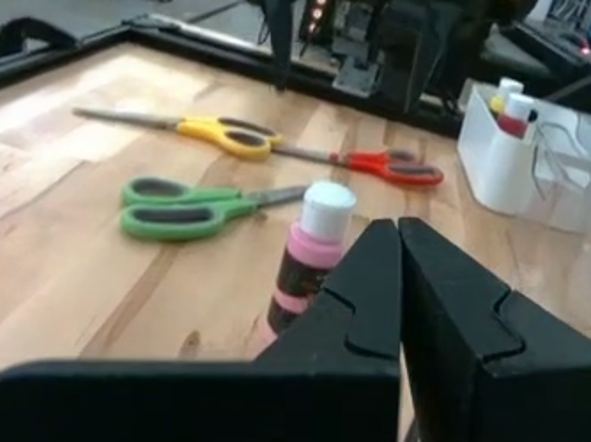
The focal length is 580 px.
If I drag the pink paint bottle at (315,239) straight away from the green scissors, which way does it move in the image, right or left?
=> Right.
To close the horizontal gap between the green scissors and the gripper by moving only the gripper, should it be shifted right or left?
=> Left.
